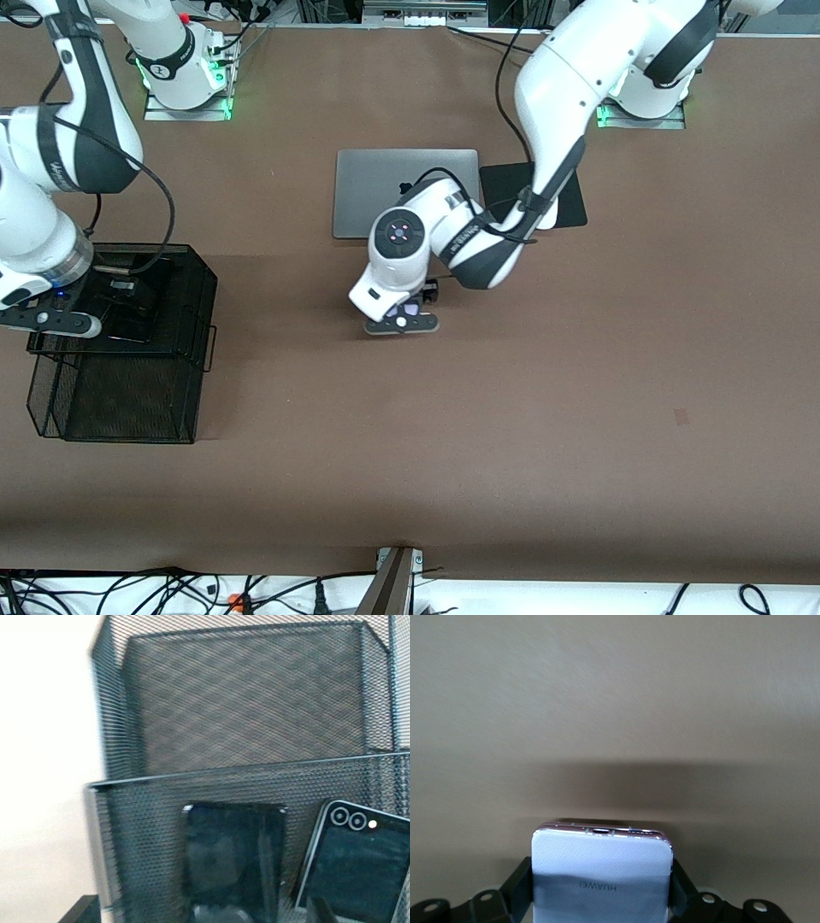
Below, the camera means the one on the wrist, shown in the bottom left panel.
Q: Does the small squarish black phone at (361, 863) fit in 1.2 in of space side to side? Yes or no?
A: No.
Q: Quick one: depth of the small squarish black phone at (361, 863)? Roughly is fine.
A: Approximately 0.24 m.
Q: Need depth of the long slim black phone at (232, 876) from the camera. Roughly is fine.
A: Approximately 0.24 m.
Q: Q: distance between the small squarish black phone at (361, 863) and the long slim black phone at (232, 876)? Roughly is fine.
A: Approximately 0.09 m.
